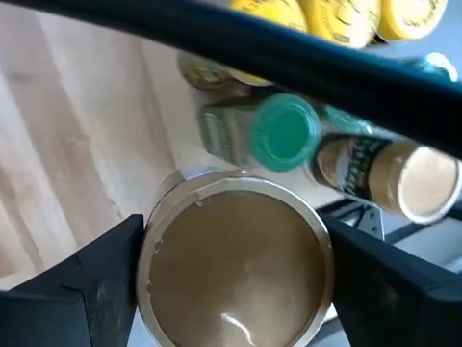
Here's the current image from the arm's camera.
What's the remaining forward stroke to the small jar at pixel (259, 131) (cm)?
7.6 cm

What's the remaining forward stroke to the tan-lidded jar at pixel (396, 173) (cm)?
10.4 cm

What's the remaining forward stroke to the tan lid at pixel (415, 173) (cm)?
10.1 cm

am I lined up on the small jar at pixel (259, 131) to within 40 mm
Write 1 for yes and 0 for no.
1

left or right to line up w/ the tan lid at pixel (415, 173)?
right

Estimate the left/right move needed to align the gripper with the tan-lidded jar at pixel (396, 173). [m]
right 0.122 m

